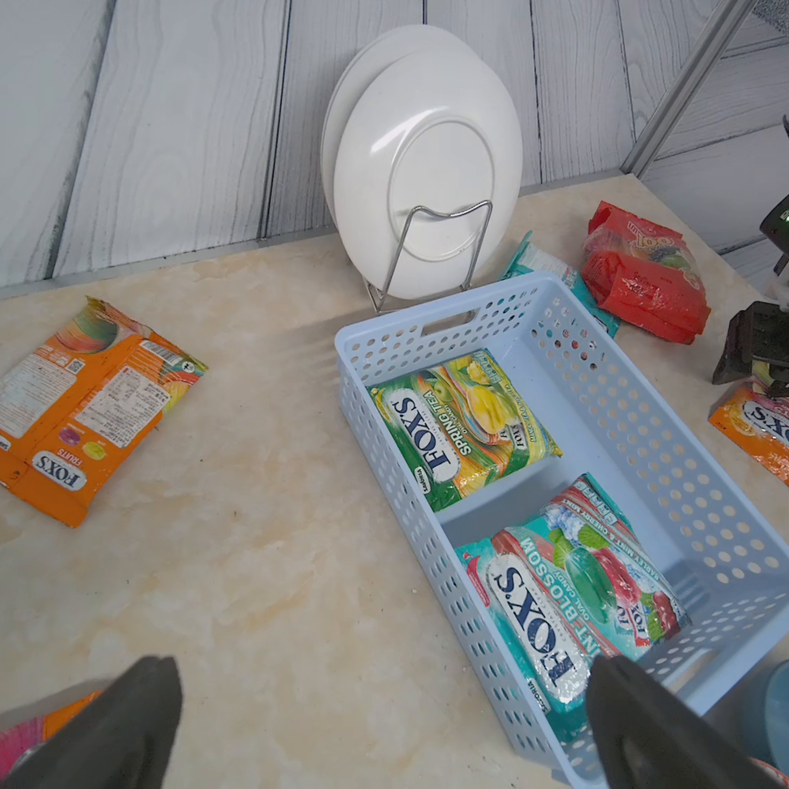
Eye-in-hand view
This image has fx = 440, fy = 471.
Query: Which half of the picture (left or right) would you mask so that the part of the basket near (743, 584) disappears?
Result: right
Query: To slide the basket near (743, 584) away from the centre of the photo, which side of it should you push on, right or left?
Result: left
